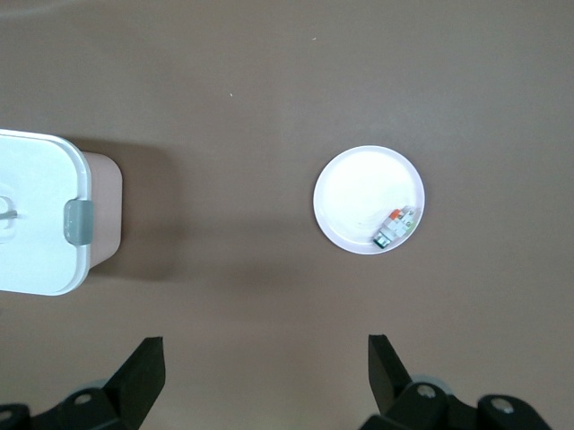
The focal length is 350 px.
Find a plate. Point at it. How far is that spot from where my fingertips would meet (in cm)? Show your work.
Where the fingertips would meet: at (266, 342), depth ≈ 16.4 cm
Plate: at (369, 181), depth ≈ 59.6 cm
Ahead = object depth - fingertip depth = 59.6 - 16.4 = 43.2 cm
Right of the fingertips ≈ 15.0 cm
Down from the fingertips ≈ -12.0 cm
Straight-line distance = √(ahead² + right² + down²) = √(43.2² + 15.0² + (-12.0)²) = 47.3 cm
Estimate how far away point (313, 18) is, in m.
0.57
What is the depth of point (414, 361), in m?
0.63
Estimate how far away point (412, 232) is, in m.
0.58
